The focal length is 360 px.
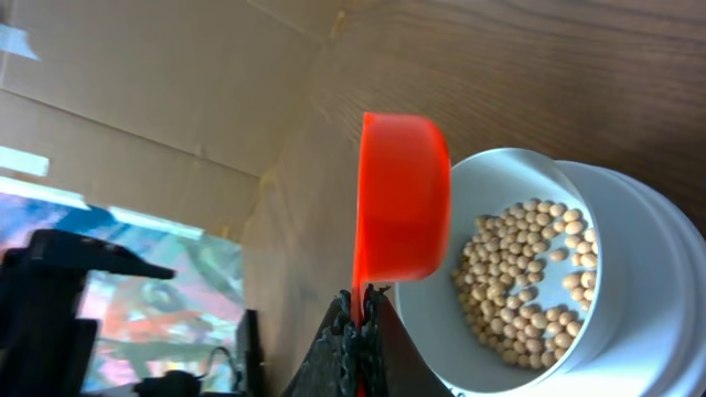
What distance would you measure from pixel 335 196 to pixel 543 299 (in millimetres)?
390

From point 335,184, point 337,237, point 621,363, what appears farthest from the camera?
point 335,184

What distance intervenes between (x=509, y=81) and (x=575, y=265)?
19.6 cm

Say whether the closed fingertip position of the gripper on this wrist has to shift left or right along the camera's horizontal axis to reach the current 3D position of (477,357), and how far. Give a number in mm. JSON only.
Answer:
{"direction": "right", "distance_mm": 69}

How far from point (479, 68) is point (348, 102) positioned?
31.2 cm

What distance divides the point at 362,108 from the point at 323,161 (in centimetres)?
12.5

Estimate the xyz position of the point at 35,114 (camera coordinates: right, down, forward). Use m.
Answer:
(-0.685, -0.180, 0.774)

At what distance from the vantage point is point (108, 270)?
0.774ft

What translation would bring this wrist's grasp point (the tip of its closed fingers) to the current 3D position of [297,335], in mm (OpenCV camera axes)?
(-75, 166, 421)

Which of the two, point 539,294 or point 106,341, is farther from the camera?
point 106,341

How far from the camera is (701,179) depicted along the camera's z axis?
0.18m

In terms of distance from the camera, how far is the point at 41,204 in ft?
2.83

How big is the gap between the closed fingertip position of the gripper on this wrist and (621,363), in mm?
134

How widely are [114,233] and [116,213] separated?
0.06 metres

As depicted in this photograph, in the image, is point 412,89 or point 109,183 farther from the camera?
point 109,183

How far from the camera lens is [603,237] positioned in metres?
0.14

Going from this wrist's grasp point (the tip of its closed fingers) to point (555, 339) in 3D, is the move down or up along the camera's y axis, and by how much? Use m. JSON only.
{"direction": "down", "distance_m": 0.033}

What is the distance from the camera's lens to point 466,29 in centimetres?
39.3

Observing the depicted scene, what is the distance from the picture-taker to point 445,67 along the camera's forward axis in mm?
405

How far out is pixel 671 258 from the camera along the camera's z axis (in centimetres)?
14.9

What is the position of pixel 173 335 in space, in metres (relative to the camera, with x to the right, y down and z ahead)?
(-0.565, 0.448, 1.142)

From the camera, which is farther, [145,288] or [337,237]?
[145,288]

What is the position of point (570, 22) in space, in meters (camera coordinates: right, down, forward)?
(0.172, -0.135, 0.275)

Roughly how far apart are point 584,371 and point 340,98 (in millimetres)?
591

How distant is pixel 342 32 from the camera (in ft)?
2.62

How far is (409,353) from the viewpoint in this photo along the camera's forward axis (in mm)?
65

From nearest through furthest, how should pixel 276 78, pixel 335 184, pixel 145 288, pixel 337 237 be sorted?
pixel 337 237, pixel 335 184, pixel 276 78, pixel 145 288
